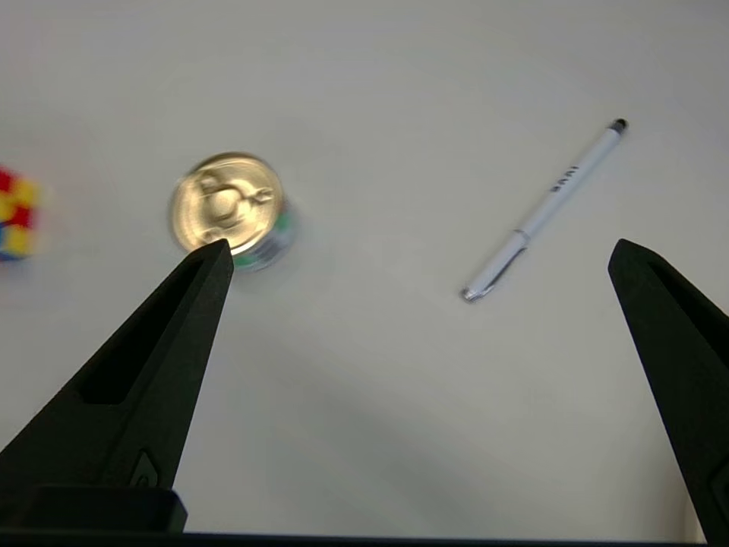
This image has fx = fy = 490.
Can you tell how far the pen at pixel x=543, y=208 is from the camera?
31.2 cm
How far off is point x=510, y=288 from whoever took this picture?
30.0 cm
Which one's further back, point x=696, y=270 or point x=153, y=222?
point x=153, y=222
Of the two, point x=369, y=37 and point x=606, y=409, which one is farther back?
point x=369, y=37
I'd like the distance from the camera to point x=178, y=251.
35.5 cm
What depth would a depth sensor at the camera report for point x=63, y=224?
38.5 cm
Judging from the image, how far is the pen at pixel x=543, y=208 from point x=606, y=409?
12.7 cm
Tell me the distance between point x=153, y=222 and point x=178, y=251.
3.5 cm
